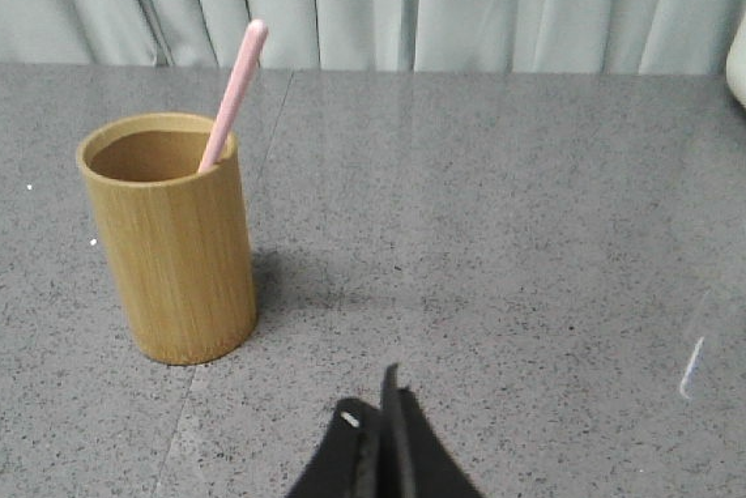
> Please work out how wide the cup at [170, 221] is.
3.1 in.
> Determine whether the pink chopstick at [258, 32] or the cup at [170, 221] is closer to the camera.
The pink chopstick.
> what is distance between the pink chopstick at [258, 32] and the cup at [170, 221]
4.2 in.
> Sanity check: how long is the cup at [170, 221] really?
5.9 in.
